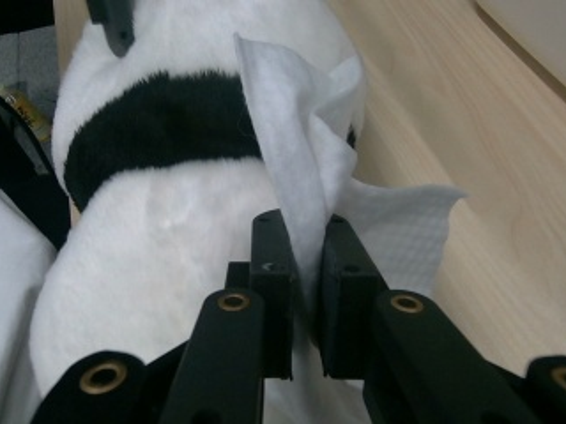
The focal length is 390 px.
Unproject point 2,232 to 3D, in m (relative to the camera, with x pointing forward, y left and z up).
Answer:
(0.296, 0.229, -0.017)

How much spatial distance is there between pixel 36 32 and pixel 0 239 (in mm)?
1541

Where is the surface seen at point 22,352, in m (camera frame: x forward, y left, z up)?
(0.258, 0.185, -0.100)

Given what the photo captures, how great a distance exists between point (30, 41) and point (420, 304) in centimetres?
180.2

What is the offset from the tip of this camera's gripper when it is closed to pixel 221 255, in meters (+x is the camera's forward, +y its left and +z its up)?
(0.010, 0.021, -0.005)

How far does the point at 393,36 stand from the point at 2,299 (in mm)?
344

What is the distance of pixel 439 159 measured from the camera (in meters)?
0.232

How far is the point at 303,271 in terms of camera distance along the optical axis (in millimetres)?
91

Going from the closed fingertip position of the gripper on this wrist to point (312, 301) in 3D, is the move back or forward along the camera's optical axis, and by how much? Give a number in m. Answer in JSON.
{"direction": "back", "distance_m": 0.023}

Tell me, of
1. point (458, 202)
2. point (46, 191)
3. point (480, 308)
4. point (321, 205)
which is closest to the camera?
point (321, 205)

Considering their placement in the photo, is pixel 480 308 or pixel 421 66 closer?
pixel 480 308

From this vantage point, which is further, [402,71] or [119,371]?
[402,71]

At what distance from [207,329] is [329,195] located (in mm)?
54

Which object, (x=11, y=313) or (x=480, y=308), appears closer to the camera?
(x=480, y=308)

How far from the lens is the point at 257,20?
0.144 meters

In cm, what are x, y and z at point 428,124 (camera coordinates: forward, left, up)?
(24.5, -9.0, 5.4)

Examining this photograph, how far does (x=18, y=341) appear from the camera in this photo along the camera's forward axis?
257 millimetres

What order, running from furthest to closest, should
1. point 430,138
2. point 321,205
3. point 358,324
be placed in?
point 430,138 > point 321,205 > point 358,324

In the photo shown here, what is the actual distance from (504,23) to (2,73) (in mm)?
1654

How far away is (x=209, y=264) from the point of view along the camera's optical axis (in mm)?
124

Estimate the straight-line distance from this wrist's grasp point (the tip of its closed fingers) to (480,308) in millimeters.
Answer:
130

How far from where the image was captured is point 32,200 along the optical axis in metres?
0.360

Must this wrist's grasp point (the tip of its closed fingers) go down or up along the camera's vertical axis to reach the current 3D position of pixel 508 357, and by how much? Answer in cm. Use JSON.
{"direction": "down", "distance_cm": 5.8}

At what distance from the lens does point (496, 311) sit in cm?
19.2

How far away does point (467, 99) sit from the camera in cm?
25.0

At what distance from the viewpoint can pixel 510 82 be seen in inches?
9.95
